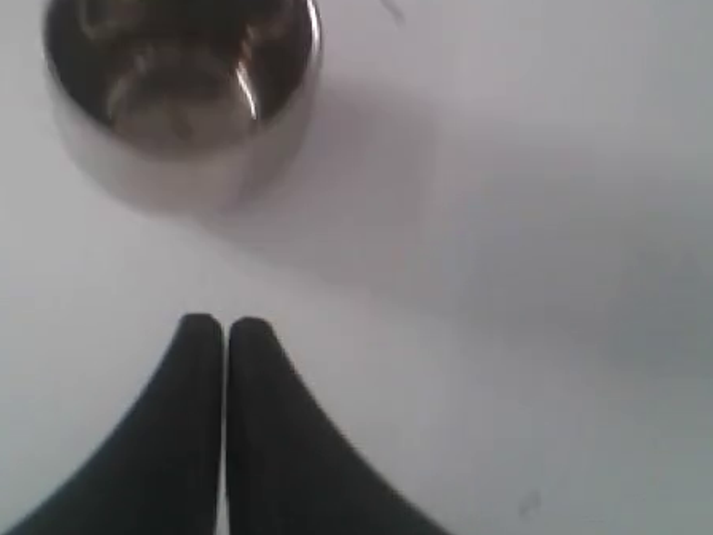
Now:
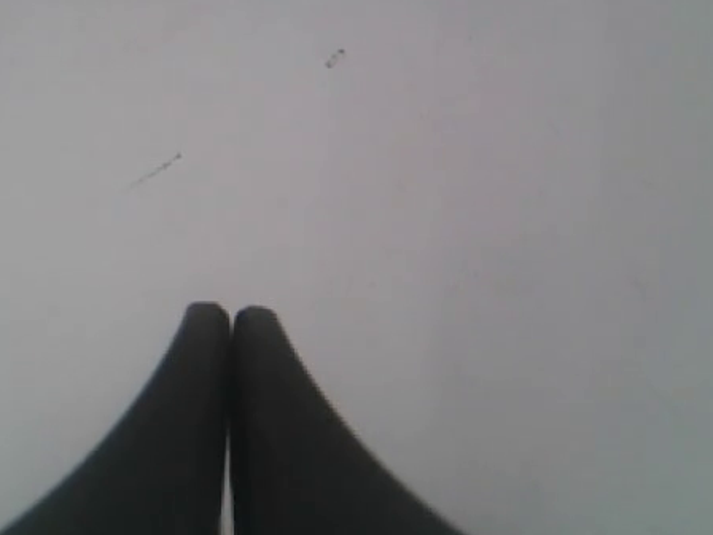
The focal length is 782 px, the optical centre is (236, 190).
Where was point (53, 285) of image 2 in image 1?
out of view
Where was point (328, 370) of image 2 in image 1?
out of view
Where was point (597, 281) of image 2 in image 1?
out of view
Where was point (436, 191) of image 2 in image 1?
out of view
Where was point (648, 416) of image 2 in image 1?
out of view
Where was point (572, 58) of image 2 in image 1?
out of view
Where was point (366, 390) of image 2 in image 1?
out of view
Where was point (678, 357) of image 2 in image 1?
out of view
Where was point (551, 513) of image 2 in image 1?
out of view
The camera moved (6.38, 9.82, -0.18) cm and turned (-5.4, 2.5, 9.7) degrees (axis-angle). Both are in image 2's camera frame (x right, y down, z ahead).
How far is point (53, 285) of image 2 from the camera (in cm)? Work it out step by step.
In image 1: out of view, so can't triangulate
Depth by eye ~ 24.2 cm
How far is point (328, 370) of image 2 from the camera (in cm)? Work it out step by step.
In image 1: out of view, so can't triangulate
Depth by eye ~ 23.8 cm
